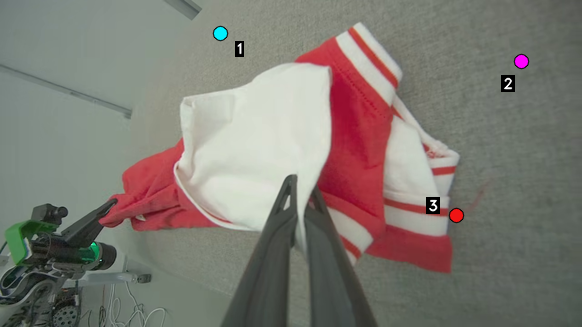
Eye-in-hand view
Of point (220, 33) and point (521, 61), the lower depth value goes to point (521, 61).
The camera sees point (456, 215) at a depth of 0.093 meters.
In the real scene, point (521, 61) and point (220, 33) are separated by 0.240 meters, point to point.
